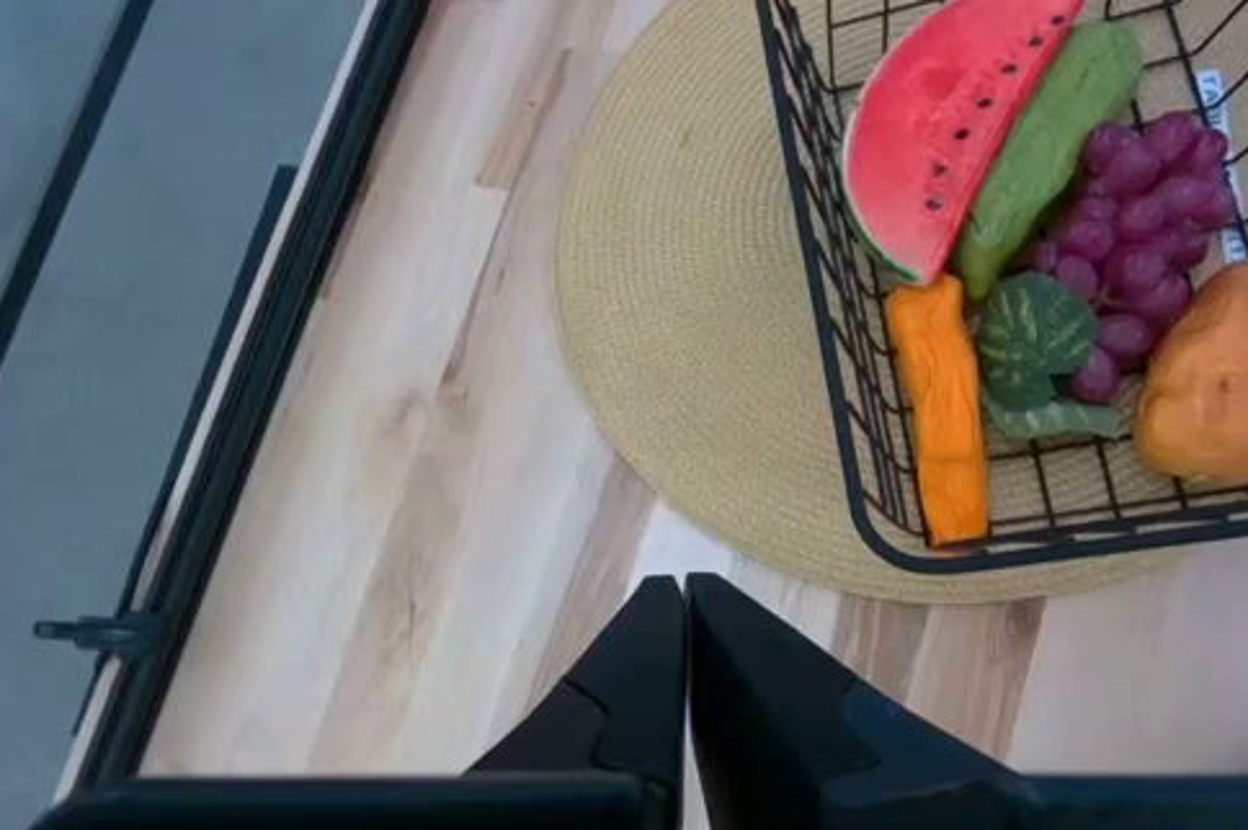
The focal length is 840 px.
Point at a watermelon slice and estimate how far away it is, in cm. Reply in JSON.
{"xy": [950, 83], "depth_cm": 35.7}
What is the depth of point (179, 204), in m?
1.709
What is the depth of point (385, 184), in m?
0.484
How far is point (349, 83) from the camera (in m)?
0.487
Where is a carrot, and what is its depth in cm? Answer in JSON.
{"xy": [929, 308], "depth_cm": 35.1}
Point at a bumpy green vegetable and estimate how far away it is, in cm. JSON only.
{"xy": [1089, 86], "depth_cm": 34.6}
